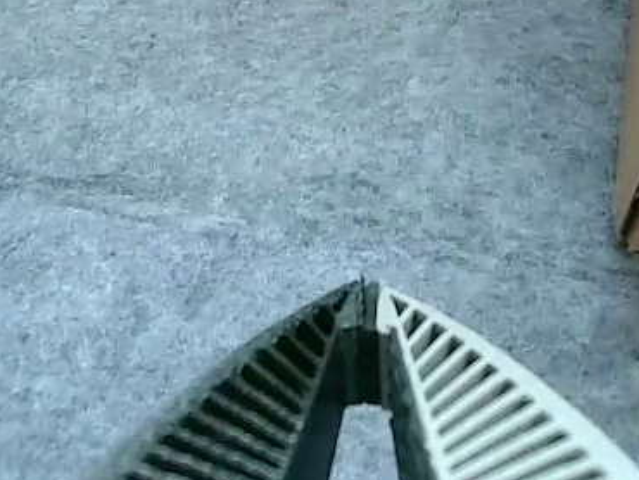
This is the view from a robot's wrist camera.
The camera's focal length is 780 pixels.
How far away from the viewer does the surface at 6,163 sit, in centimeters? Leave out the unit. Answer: 20.0
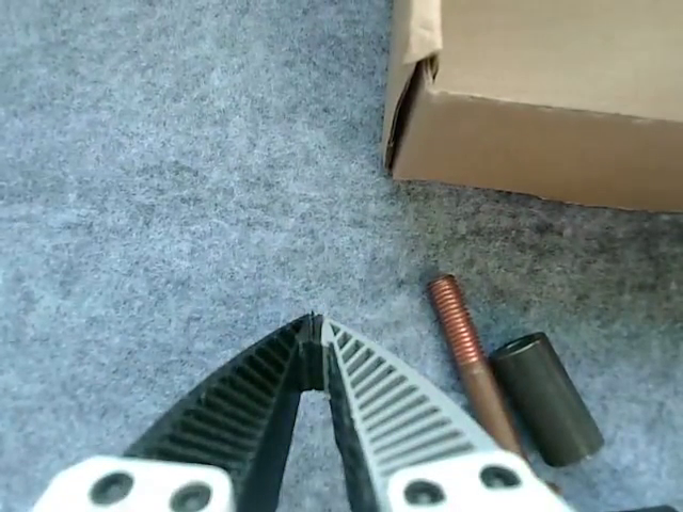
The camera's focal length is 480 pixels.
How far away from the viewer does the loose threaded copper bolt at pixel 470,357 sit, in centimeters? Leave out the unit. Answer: 13.5
